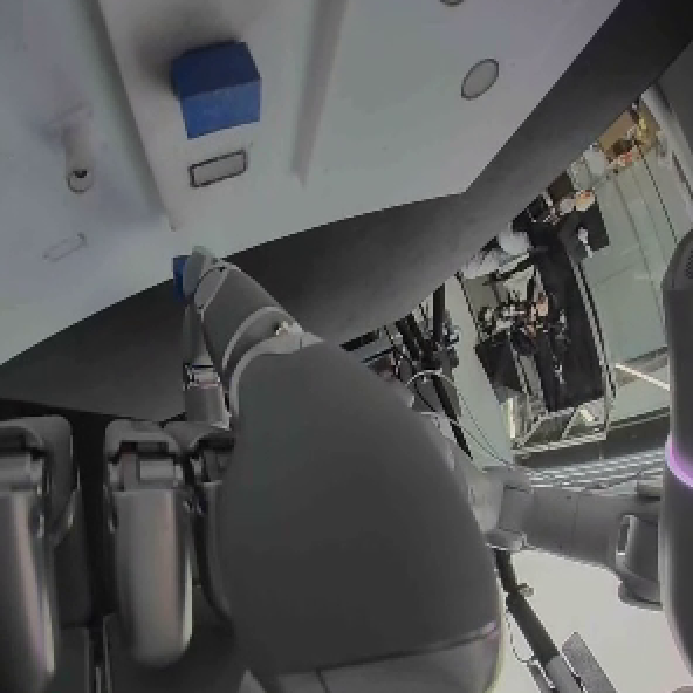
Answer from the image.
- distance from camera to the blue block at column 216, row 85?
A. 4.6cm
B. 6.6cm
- B
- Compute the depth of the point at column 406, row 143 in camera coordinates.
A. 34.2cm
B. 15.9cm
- B
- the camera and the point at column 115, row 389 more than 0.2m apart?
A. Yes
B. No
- A
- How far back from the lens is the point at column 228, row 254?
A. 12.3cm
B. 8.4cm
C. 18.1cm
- C
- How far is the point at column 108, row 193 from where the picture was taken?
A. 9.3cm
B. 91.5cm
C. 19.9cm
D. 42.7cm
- A
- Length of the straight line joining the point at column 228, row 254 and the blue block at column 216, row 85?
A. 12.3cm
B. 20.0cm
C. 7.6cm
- A
